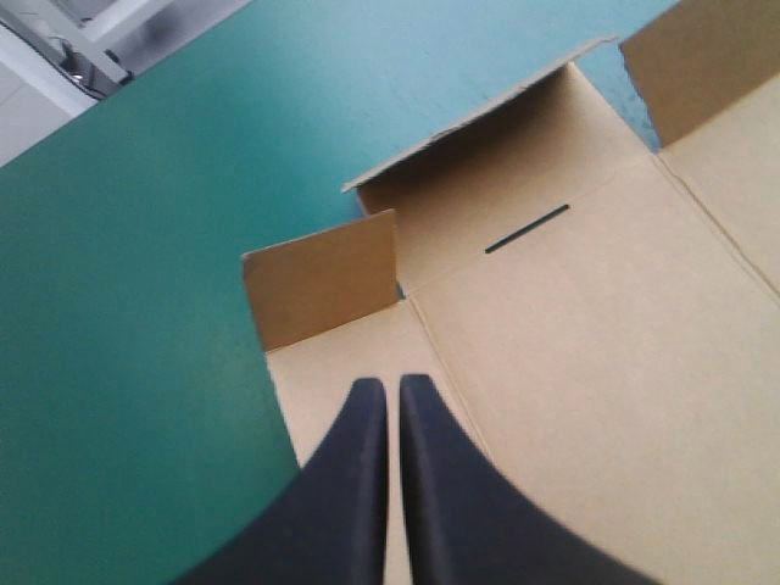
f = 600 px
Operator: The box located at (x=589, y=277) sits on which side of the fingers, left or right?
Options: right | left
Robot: right
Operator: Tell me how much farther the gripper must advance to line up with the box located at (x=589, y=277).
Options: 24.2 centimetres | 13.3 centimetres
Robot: 24.2 centimetres
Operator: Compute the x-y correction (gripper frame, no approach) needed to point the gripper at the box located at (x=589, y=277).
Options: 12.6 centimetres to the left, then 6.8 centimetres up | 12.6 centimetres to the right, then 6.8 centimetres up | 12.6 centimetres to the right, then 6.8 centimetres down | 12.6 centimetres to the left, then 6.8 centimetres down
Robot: 12.6 centimetres to the right, then 6.8 centimetres down
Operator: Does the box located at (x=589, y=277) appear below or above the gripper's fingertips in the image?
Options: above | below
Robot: above
